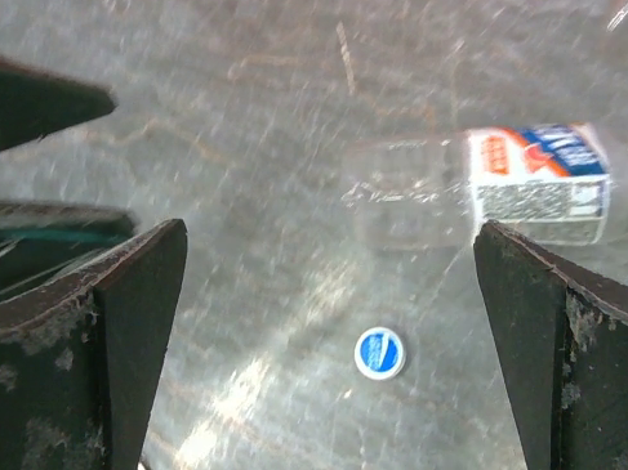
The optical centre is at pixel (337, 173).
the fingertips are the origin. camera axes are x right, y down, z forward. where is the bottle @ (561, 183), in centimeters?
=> (12.3, -1.2, 12.0)
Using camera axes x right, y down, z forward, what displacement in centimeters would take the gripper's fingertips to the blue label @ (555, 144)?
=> (12.5, -3.3, 13.3)
